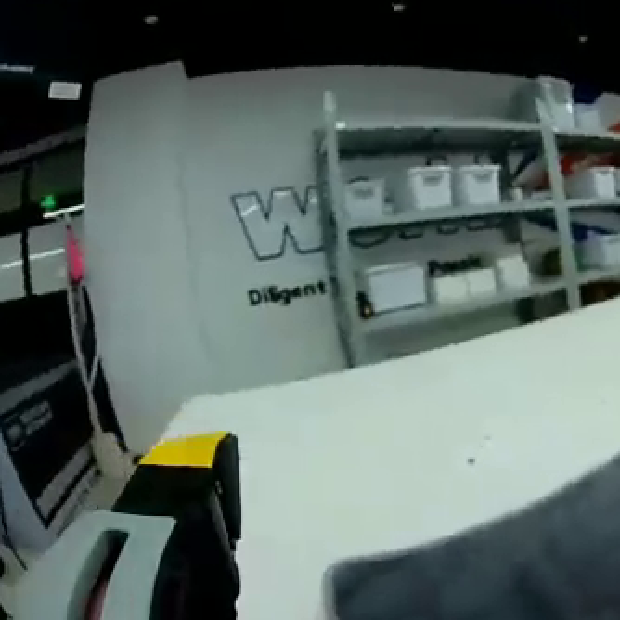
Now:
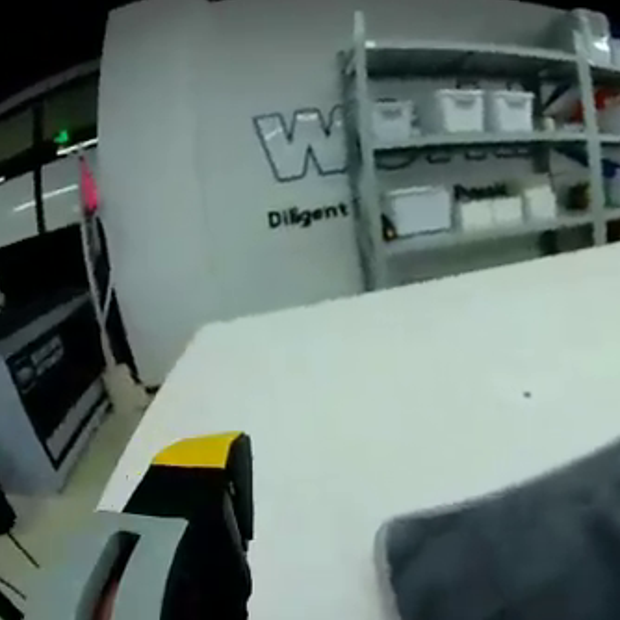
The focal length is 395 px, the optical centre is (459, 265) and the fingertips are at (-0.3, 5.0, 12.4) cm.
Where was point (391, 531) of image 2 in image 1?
[337, 572]
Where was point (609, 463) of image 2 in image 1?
[541, 517]
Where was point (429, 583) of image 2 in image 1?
[368, 612]
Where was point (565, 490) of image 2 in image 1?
[501, 539]
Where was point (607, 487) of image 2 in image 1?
[534, 536]
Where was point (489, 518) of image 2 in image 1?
[431, 561]
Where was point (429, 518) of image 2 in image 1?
[376, 561]
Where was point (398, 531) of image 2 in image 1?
[342, 571]
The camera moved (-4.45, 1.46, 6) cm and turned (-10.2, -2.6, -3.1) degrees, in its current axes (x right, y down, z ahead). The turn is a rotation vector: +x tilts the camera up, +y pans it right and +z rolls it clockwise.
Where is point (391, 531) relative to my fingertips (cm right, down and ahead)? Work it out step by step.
Same point in image 1: (337, 572)
Lens distortion: too large to triangulate
Depth ≈ 22.4 cm
Right of the camera ≈ -4.7 cm
Down from the camera ≈ 18.3 cm
From the fingertips = (right, down, depth) − fingertips = (-4.7, 18.3, 22.4) − (-0.3, 5.0, 12.4) = (-4.4, 13.3, 10.0) cm
If I closed now, would that point be between the fingertips? no
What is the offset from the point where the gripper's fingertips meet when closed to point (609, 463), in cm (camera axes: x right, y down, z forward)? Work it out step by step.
Same point in image 1: (541, 517)
Lens distortion: too large to triangulate
Depth ≈ 26.8 cm
Right of the camera ≈ 11.9 cm
Down from the camera ≈ 15.6 cm
From the fingertips = (right, down, depth) − fingertips = (11.9, 15.6, 26.8) − (-0.3, 5.0, 12.4) = (12.2, 10.6, 14.4) cm
If I closed now, would that point be between the fingertips? no
